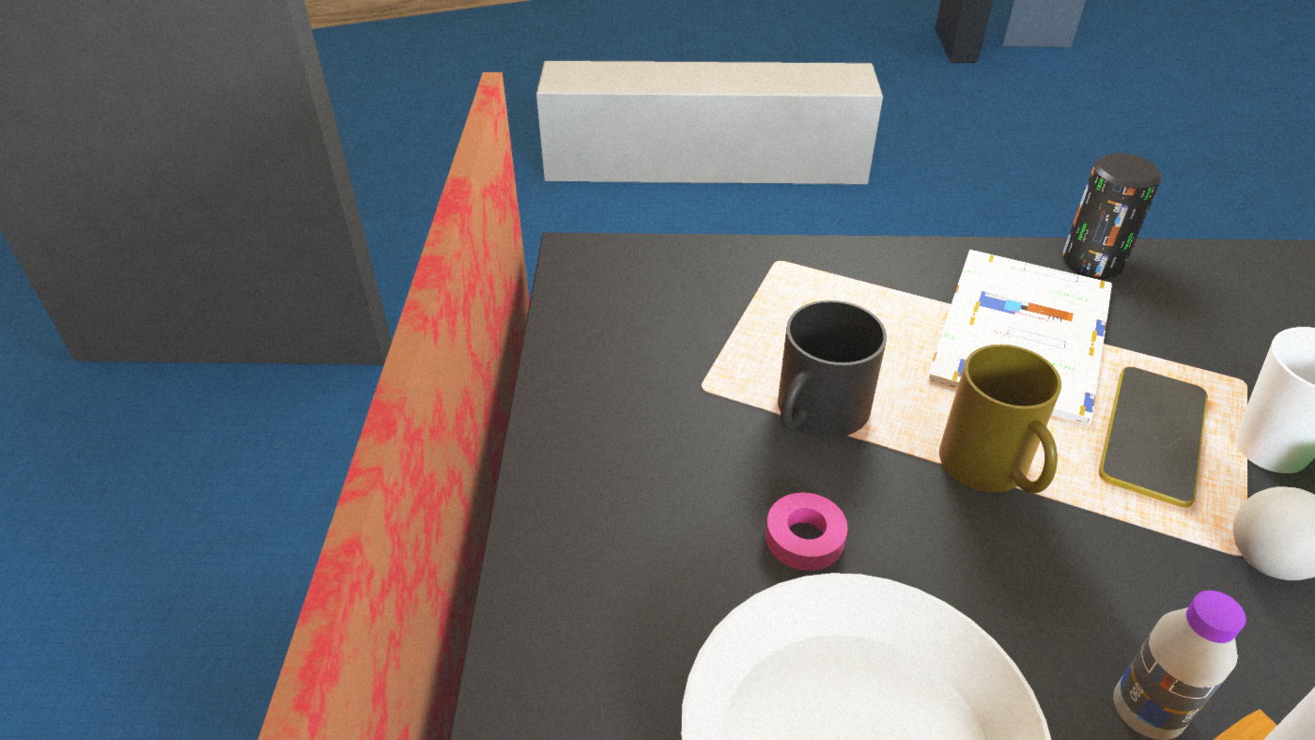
**Question:** Estimate how far from the lens the ball seen at (1278, 532) is. [m]
**Answer:** 0.72 meters

**Question:** between the phone seen at (1155, 437) and the can seen at (1111, 214) which is further from camera
**Answer:** the can

**Question:** Find the distance between the spot at pixel (1278, 371) and the camera. [m]
**Answer:** 0.78 meters

**Question:** Relative to the camera, is the spot at pixel (833, 432) nearer than the spot at pixel (1148, 671)? Reply YES or NO.
**Answer:** NO

**Question:** Which is nearer to the camera, would you say: the spot at pixel (326, 55) or the spot at pixel (1162, 254)?
**Answer:** the spot at pixel (1162, 254)

